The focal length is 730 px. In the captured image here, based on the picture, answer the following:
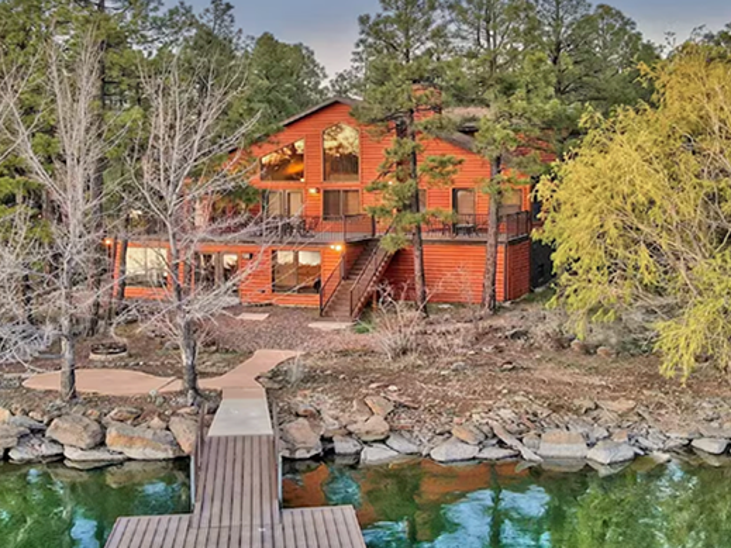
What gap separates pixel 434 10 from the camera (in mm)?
21167

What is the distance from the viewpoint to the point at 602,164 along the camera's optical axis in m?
15.4

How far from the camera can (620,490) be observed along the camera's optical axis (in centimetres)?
1270

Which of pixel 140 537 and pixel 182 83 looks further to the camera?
pixel 182 83

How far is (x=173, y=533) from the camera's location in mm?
9620

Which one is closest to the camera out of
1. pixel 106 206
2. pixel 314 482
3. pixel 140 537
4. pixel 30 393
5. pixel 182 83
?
pixel 140 537

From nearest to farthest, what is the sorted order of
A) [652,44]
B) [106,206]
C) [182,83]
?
1. [182,83]
2. [106,206]
3. [652,44]

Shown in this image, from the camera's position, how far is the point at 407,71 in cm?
2081

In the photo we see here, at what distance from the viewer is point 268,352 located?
1862cm

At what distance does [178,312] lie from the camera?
13.8 metres

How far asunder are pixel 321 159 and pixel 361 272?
5.81m

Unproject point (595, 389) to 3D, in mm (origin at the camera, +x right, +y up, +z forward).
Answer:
(4932, -2484, 15947)

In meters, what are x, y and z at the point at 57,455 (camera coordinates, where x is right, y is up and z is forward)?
(-5.66, -3.33, 13.28)

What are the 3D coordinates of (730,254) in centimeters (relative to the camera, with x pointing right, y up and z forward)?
(715, 39, 1463)

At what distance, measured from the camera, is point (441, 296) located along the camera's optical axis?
25503 millimetres

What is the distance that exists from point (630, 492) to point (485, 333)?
8.17 m

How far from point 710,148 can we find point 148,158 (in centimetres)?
1163

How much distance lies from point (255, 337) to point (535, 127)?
9936 mm

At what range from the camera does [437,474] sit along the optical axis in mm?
13102

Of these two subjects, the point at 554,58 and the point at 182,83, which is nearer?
the point at 182,83

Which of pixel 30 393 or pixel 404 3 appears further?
pixel 404 3

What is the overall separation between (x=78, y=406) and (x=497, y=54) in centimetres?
1455

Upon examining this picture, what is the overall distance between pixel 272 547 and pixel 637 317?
1404 cm
